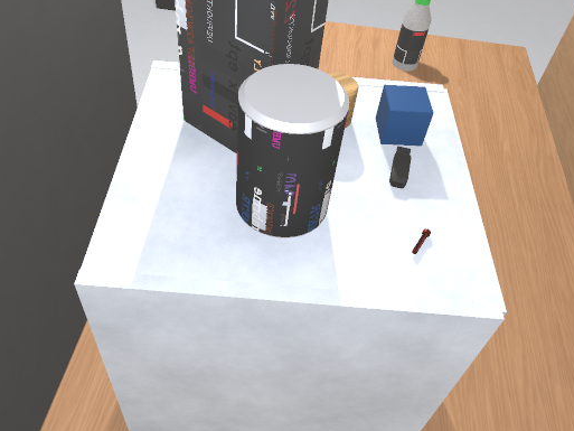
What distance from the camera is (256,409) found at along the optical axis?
51.9 centimetres

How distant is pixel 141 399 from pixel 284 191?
276 mm

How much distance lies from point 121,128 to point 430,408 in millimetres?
1160

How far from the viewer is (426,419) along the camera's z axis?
0.519 metres

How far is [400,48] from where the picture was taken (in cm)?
112.7

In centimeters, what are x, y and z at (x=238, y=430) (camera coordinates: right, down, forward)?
(-5.1, 22.7, 56.3)

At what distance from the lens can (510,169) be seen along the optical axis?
96.6cm

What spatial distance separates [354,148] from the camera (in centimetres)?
49.6

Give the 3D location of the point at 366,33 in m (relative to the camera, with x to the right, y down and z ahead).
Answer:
(0.179, -0.413, 1.244)

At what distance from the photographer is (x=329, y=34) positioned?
1228 millimetres

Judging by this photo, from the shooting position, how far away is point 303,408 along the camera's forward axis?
0.512 m

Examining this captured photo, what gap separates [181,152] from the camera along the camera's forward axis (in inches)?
18.60

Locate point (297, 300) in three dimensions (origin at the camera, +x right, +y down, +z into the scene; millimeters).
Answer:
(7, 60, 379)

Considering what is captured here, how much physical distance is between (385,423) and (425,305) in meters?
0.204

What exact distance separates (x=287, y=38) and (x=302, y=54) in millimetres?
31

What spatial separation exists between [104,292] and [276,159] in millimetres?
155

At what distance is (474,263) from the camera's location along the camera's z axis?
16.40 inches
